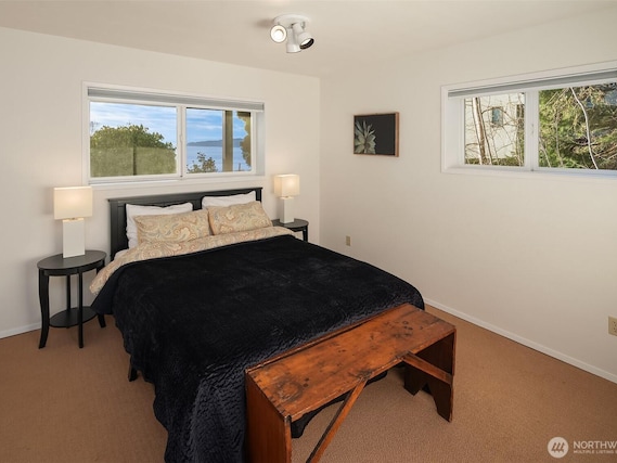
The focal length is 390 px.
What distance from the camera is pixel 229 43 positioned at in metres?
3.13

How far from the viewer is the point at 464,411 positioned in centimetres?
219

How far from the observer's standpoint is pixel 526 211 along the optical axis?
287cm

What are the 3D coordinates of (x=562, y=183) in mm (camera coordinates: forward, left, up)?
(2663, -1697, 319)

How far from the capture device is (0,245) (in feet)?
9.34

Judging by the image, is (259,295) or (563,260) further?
(563,260)

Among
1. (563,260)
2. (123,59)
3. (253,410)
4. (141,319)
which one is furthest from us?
(123,59)

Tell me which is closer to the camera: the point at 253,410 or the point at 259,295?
the point at 253,410

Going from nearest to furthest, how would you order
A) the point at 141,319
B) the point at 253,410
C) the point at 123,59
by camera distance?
the point at 253,410, the point at 141,319, the point at 123,59

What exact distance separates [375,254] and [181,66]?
261 cm

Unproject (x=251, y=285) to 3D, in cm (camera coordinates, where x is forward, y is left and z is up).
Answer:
(240, 35, -33)

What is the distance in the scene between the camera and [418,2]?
2.32 meters

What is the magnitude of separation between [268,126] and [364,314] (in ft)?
8.82

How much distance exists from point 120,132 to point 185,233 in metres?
1.11

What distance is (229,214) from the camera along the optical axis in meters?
3.50

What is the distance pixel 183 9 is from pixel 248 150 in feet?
6.39

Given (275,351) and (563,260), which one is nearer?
(275,351)

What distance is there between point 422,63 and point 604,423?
9.48 ft

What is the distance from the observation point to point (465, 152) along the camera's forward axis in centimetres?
348

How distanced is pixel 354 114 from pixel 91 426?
3.53 meters

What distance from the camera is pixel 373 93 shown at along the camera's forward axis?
3.94 m

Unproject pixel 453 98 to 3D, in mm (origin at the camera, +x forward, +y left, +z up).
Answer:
(3339, -1225, 1126)

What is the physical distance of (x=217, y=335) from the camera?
1.81 m
